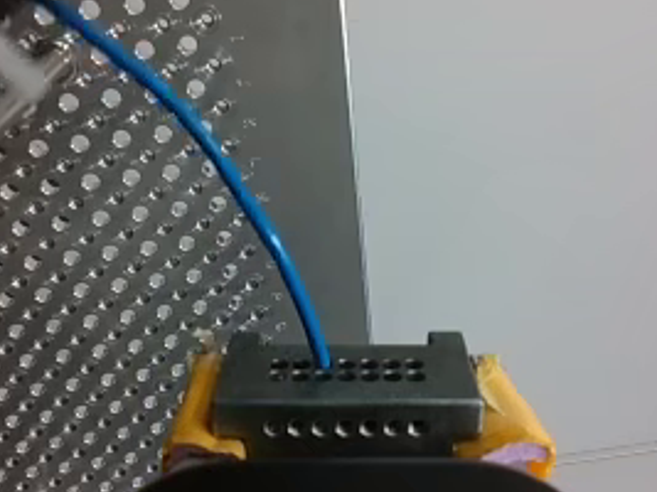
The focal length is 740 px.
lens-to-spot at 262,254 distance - 0.400 meters
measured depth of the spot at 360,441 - 0.123 meters
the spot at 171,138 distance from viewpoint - 0.368 meters
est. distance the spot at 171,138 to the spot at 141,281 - 0.083 meters
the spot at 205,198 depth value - 0.382 meters
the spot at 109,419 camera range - 0.440 meters
